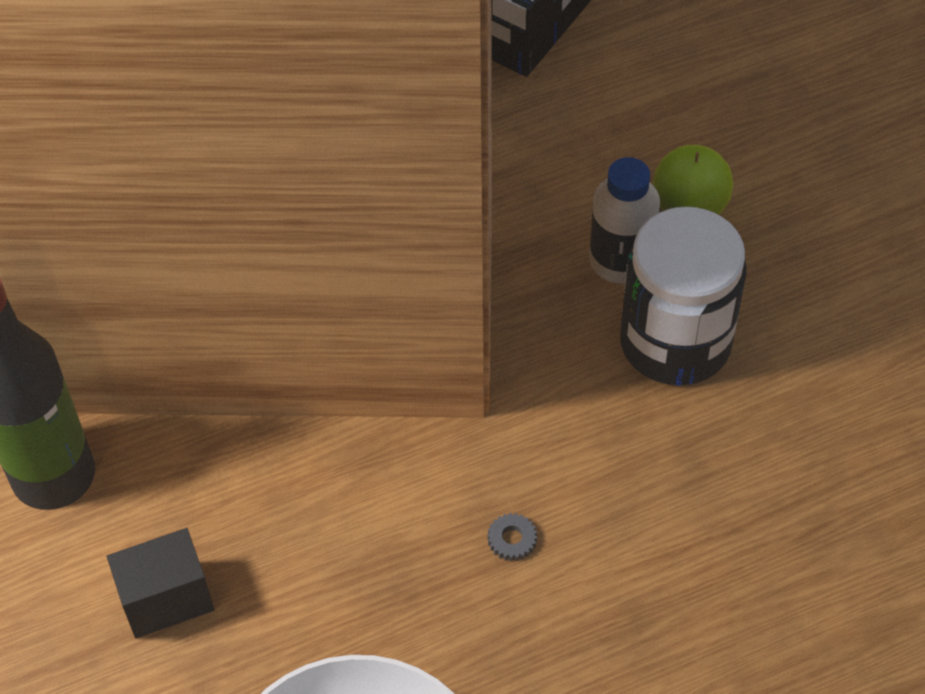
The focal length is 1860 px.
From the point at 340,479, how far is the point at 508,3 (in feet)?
1.32

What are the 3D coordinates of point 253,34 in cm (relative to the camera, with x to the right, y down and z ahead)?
(-11.2, -16.7, 99.4)

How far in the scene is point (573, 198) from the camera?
4.698ft

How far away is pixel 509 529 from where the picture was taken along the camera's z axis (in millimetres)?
1276

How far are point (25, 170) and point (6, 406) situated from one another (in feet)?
0.54

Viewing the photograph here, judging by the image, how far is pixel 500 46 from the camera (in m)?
1.49

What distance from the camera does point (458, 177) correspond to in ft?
3.59

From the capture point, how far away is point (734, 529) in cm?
127.5

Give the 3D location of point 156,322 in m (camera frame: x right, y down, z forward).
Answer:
(-0.203, -0.016, 1.231)

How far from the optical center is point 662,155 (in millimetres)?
1454

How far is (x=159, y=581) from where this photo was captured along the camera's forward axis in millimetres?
1203

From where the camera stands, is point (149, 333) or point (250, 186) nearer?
point (250, 186)

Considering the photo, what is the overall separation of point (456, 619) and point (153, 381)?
26.9 cm

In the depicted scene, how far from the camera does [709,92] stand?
58.58 inches

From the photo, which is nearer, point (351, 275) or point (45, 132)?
point (45, 132)

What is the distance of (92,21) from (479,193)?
0.25 metres
